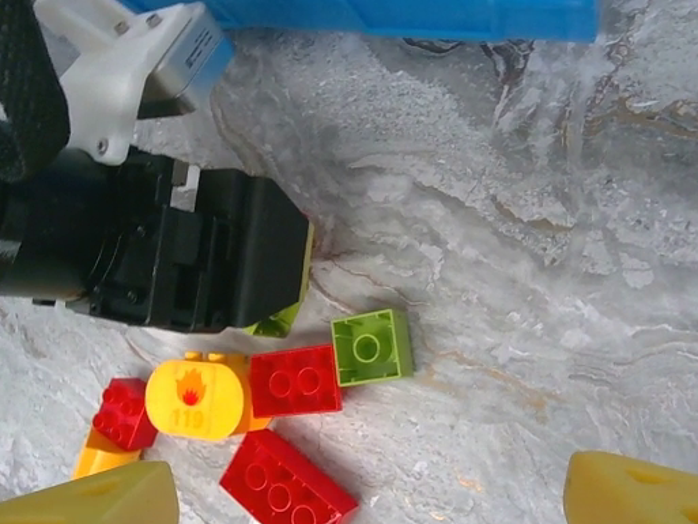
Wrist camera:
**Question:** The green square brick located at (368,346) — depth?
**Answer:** I'd say 250 millimeters.

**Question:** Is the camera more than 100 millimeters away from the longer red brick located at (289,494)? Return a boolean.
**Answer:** true

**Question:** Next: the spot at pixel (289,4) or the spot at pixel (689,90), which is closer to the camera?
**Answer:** The spot at pixel (689,90), I think.

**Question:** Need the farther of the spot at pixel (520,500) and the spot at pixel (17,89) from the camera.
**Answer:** The farther one is the spot at pixel (520,500).

